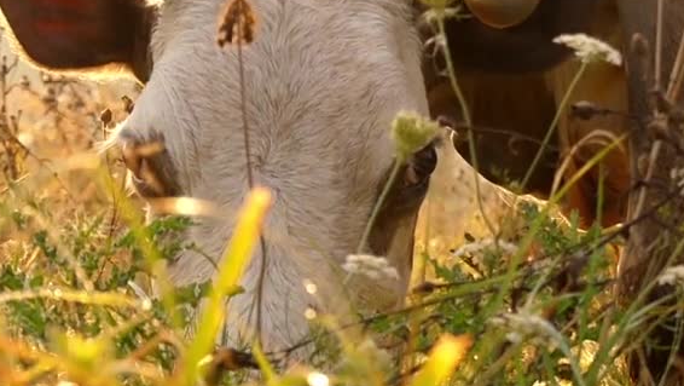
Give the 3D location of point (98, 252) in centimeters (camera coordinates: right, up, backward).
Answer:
(-43, -10, -317)

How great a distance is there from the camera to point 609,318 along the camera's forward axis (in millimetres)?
3173

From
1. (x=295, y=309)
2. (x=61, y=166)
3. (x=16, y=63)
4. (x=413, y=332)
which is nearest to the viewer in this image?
(x=61, y=166)

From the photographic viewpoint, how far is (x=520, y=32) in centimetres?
482

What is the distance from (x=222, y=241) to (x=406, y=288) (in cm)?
72

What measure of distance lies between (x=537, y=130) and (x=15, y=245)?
2.45 m

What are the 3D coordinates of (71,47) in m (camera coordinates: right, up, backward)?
(-0.75, 0.40, -5.00)

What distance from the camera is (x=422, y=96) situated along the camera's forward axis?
4.52 meters

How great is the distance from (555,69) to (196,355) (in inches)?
122

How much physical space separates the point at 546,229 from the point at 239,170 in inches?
31.1

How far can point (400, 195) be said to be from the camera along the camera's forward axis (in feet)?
14.6

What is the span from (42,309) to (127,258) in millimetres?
1175

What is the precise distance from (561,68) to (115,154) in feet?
5.53

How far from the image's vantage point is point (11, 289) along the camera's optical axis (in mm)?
3049

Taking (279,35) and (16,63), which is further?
(16,63)

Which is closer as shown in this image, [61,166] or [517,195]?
[61,166]

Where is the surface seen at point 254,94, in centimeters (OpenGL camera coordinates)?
(-20, 22, -415)

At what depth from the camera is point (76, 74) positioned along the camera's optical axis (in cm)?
511

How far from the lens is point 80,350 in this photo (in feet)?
5.74

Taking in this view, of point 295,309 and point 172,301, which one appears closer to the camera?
point 172,301

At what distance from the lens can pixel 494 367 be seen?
283 centimetres

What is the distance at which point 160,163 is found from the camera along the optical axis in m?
4.24

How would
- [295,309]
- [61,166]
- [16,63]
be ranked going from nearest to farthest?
[61,166], [295,309], [16,63]
